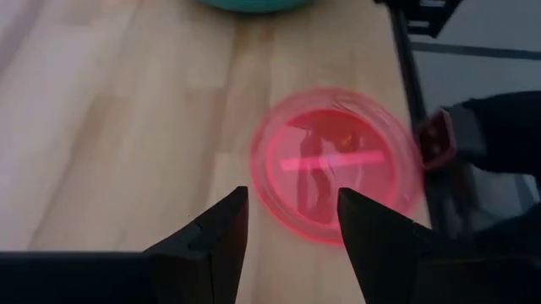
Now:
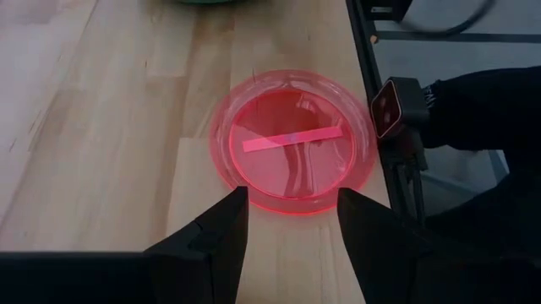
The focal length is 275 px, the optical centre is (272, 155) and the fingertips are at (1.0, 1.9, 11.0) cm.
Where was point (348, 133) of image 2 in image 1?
[391, 159]
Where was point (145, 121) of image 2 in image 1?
[183, 132]
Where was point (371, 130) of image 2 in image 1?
[416, 158]
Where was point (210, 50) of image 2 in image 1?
[249, 62]
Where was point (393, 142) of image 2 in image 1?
[441, 174]
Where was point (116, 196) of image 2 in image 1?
[151, 207]
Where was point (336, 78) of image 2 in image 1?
[380, 100]
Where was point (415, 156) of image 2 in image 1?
[467, 192]
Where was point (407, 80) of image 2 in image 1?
[462, 111]
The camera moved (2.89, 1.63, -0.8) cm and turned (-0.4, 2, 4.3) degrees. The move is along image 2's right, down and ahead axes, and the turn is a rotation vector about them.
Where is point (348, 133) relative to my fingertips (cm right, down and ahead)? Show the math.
Same point in image 1: (391, 159)
Lens distortion: small
With the camera's turn undone = (391, 159) rotated by (0.4, -2, -4.3) degrees = (380, 149)
Parallax in x = 380 - 348 = 32 px
Pixels from centre = 380 - 272 = 108 px
Depth = (focal length × move right - pixels from centre × move ahead) / parallax = (275 × 2.89 - 108 × (-0.8)) / 32 = (794.75 - (-86.4)) / 32 = 881.15 / 32 = 27.5 cm
Right of the camera = (x - centre x) × depth / focal length = (348 - 272) × 27.5 / 275 = 7.6 cm
Down from the camera = (y - centre y) × depth / focal length = (133 - 155) × 27.5 / 275 = -2.2 cm
Offset = (right, down, depth) - fingertips = (7.6, -2.2, 27.5) - (1.0, 1.9, 11.0) = (6.6, -4.1, 16.5) cm
Between the fingers? no
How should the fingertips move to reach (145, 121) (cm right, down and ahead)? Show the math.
Same point in image 1: (183, 132)
Lens distortion: small
With the camera's turn undone = (183, 132) rotated by (0.4, -2, -4.3) degrees = (171, 137)
Parallax in x = 171 - 145 = 26 px
Pixels from centre = 171 - 272 = -101 px
Depth = (focal length × move right - pixels from centre × move ahead) / parallax = (275 × 2.89 - (-101) × (-0.8)) / 26 = (794.75 - 80.8) / 26 = 713.95 / 26 = 27.5 cm
Right of the camera = (x - centre x) × depth / focal length = (145 - 272) × 27.5 / 275 = -12.7 cm
Down from the camera = (y - centre y) × depth / focal length = (121 - 155) × 27.5 / 275 = -3.4 cm
Offset = (right, down, depth) - fingertips = (-12.7, -3.4, 27.5) - (1.0, 1.9, 11.0) = (-13.7, -5.3, 16.5) cm
Between the fingers? no
